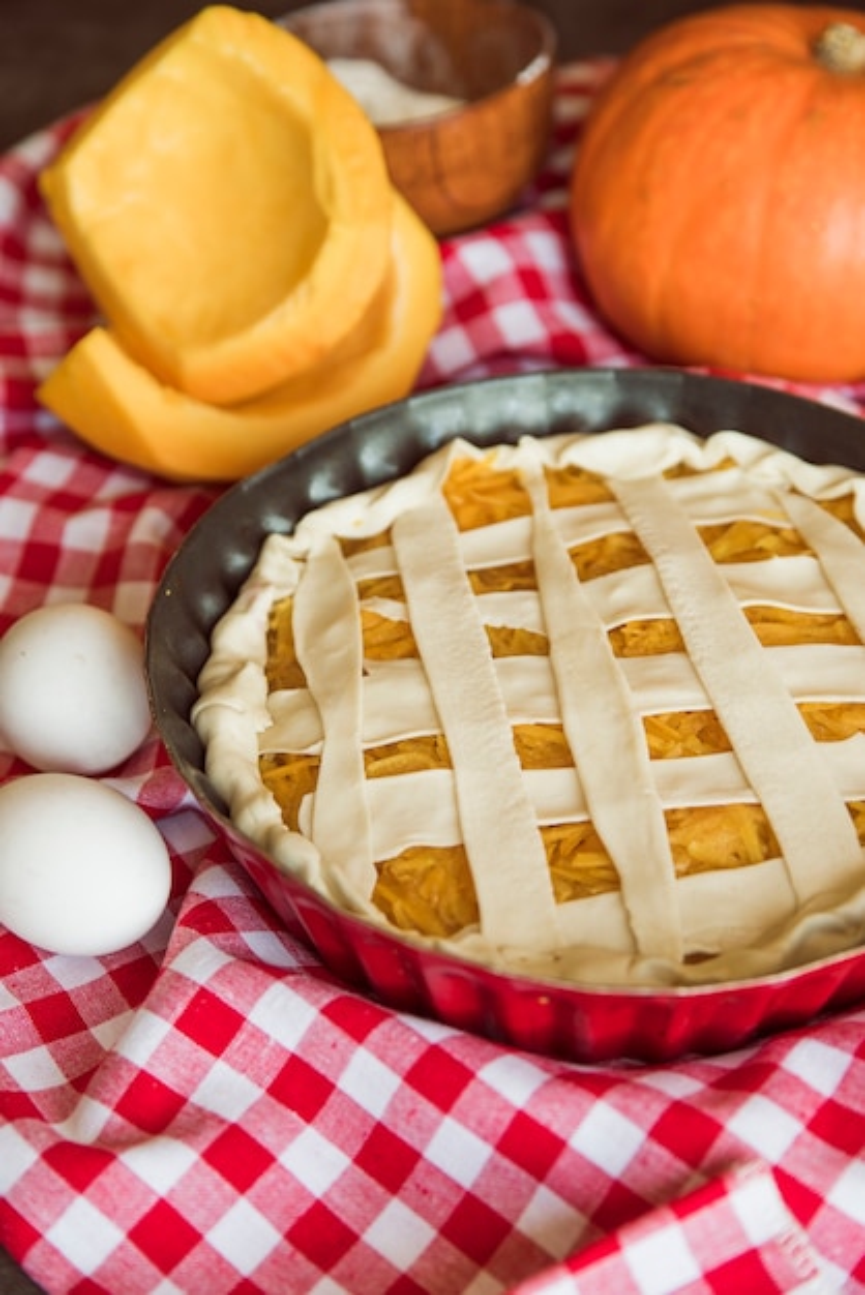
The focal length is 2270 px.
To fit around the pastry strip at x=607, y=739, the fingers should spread 0.02m.
